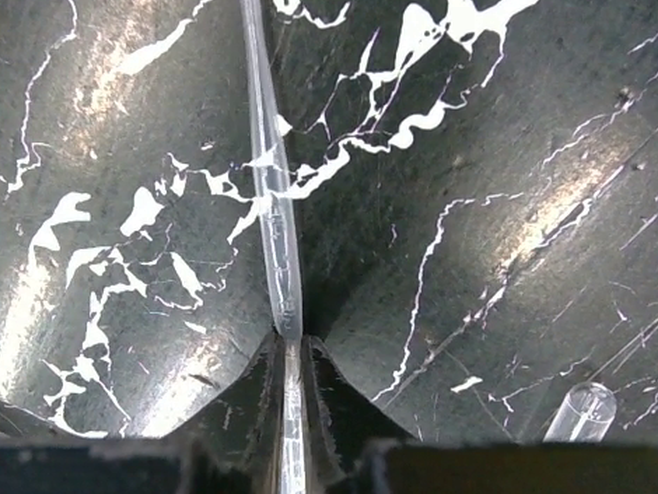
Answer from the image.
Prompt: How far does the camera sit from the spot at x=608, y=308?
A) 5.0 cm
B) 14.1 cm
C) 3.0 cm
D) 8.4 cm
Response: B

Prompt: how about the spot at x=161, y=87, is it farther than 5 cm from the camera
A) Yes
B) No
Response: A

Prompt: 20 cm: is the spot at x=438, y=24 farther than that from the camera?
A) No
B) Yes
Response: A

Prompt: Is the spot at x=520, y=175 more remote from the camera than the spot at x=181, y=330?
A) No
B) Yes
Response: A

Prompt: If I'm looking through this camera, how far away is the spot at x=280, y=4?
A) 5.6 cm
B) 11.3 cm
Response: B

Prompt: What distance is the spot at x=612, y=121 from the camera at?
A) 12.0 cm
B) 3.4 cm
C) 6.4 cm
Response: A

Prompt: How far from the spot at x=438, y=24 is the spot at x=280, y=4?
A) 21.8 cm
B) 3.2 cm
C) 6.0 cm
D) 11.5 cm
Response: B

